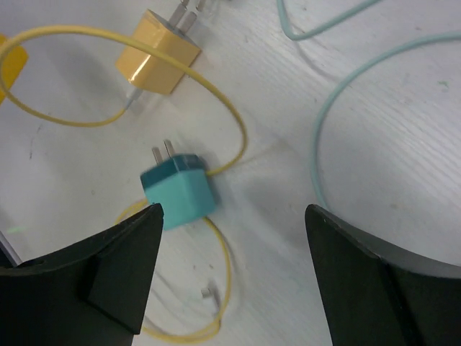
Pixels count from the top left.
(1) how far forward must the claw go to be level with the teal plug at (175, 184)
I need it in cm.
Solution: 3
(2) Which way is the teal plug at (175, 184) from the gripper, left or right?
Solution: left
